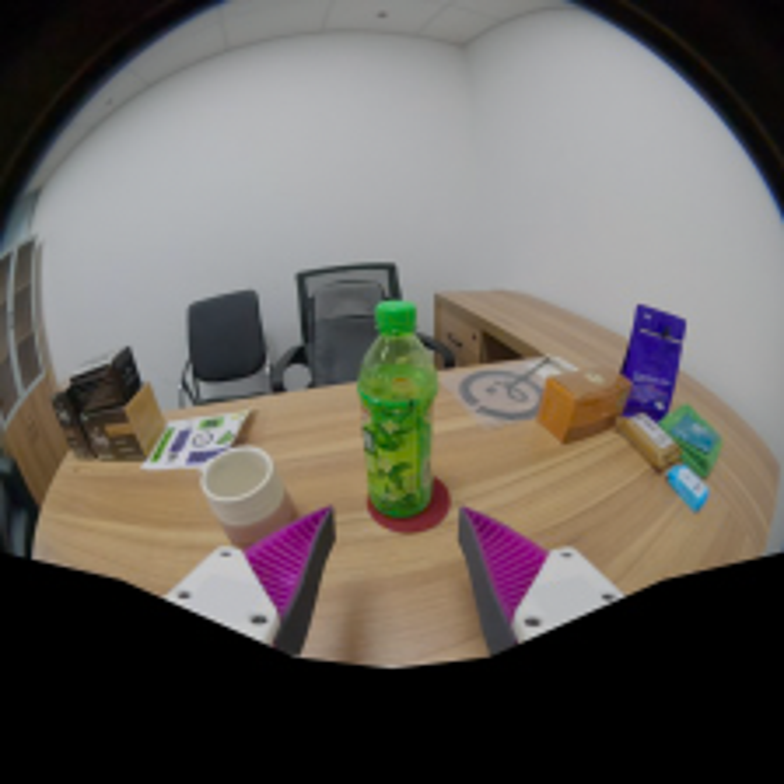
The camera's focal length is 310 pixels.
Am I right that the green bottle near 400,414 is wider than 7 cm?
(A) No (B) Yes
(A)
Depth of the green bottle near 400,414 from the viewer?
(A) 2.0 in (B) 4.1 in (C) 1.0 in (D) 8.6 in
(D)
